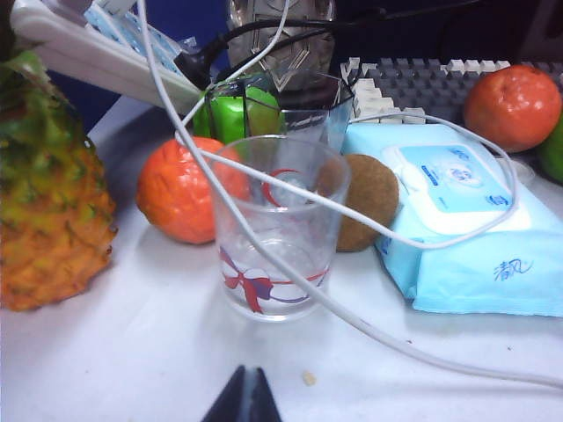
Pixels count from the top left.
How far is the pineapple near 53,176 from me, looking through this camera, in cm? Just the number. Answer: 21.0
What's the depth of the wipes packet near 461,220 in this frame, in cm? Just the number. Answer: 27.1
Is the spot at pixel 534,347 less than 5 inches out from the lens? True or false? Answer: false
